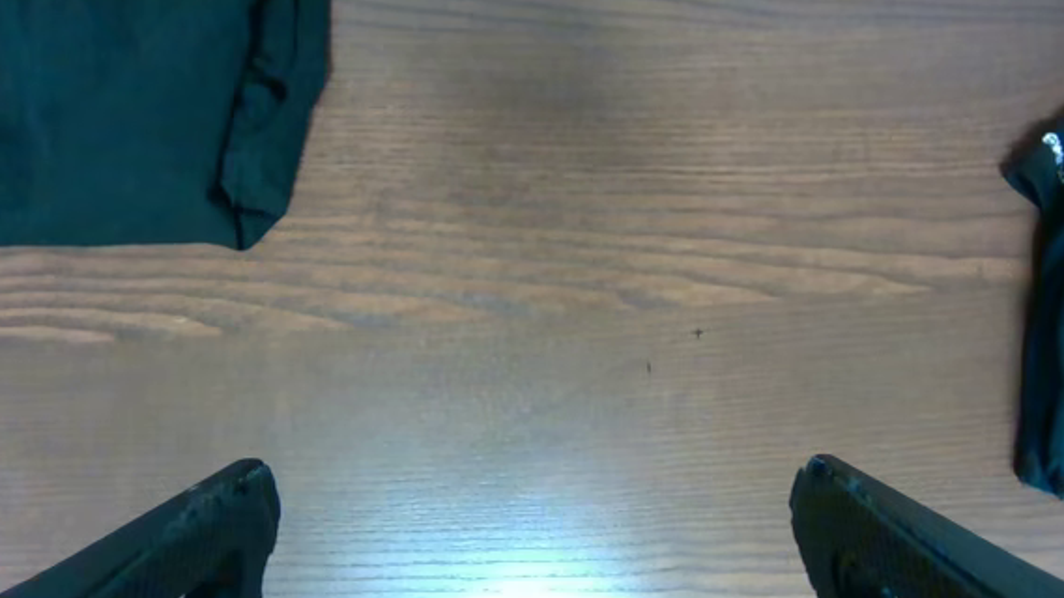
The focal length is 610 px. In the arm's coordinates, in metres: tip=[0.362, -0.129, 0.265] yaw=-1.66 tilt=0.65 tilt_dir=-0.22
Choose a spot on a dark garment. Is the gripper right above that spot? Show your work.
Dark garment: pixel (131, 49)
Going straight down, the gripper lands at: (488, 419)
Offset right in the image ≈ -0.212 m
Offset up in the image ≈ 0.207 m
Image right, in the arm's axes = (cos(yaw), sin(yaw)) = (cos(-1.66), sin(-1.66)) = (-0.089, -0.996)
Image up, in the arm's axes = (-sin(yaw), cos(yaw)) = (0.996, -0.089)
Move = offset right × image right + offset up × image up = -0.212 × (-0.089, -0.996) + 0.207 × (0.996, -0.089) = (0.225, 0.193) m
Target = tip + move = (0.362, -0.129) + (0.225, 0.193) = (0.587, 0.064) m
Distance to move = √(0.225² + 0.193²) = 0.296 m
Lined up (within 0.02 m)? 0.296 ≥ 0.02, so no
